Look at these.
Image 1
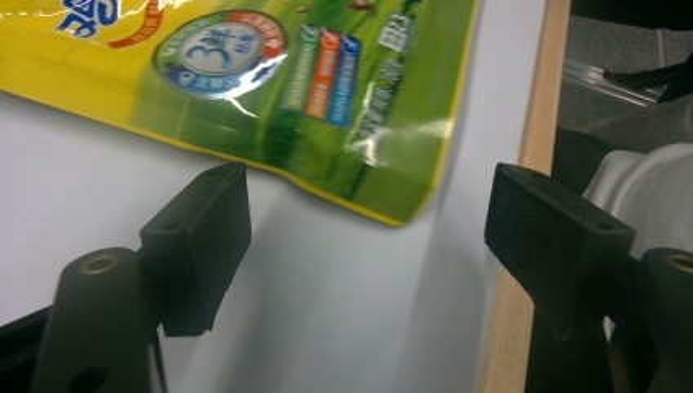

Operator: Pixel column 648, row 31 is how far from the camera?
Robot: approx. 1.022 m
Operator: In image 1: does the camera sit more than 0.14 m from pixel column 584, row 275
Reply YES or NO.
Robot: NO
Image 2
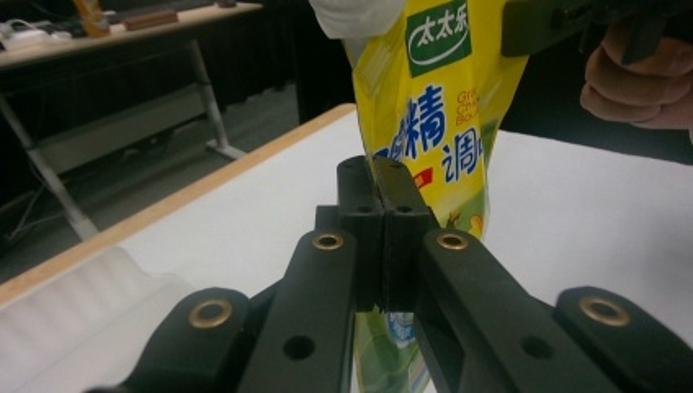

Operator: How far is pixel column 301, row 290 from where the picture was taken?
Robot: approx. 0.062 m
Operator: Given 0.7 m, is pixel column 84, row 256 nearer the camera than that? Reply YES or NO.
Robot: YES
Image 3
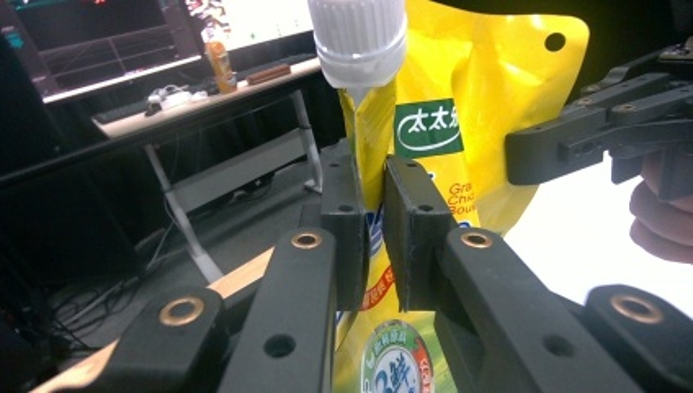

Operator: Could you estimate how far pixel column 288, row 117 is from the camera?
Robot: approx. 2.306 m
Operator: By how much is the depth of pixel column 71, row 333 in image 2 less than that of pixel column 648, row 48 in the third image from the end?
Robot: 0.733 m
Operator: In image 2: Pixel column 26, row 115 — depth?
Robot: approx. 1.565 m
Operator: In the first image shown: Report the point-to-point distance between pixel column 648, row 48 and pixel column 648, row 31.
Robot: approx. 0.071 m
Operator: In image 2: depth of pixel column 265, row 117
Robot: approx. 2.407 m
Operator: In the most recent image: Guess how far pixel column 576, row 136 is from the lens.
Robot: approx. 0.146 m
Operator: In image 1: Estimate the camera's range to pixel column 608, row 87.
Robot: approx. 0.910 m
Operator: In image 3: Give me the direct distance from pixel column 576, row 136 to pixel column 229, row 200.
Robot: approx. 2.268 m
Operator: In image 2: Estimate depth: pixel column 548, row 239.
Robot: approx. 0.364 m
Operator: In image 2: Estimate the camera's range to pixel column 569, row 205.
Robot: approx. 0.408 m
